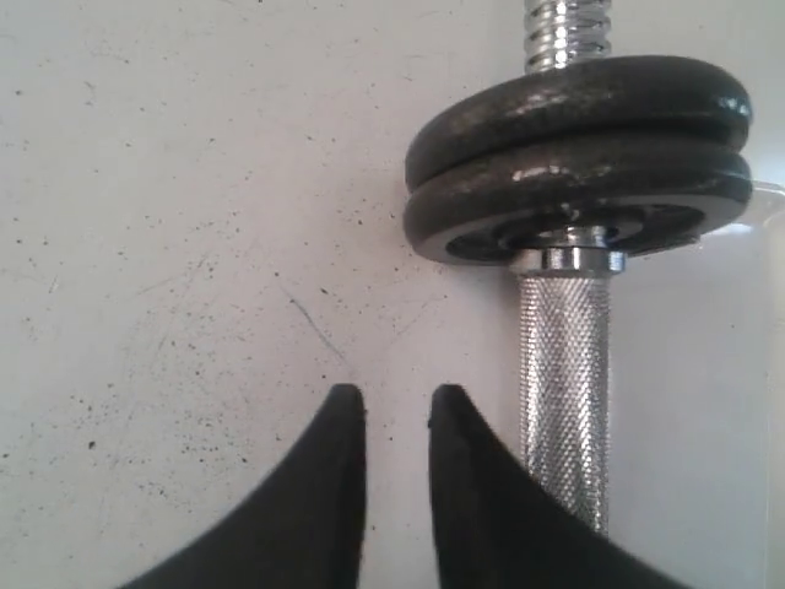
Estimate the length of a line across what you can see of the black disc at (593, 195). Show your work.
True size ≈ 8.5 cm
Edge pixels: (407, 208), (751, 185)
Size in pixels = sqrt((751 - 407)^2 + (208 - 185)^2) = 345 px
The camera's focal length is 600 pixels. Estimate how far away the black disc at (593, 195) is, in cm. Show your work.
Distance = focal length * true size / size in pixels = 600 * 8.5 / 345 = 14.8 cm
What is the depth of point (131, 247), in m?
0.152
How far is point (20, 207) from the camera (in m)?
0.138
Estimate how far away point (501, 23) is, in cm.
23.1
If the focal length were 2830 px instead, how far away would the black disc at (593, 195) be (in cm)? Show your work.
Distance = focal length * true size / size in pixels = 2830 * 8.5 / 345 = 69.7 cm
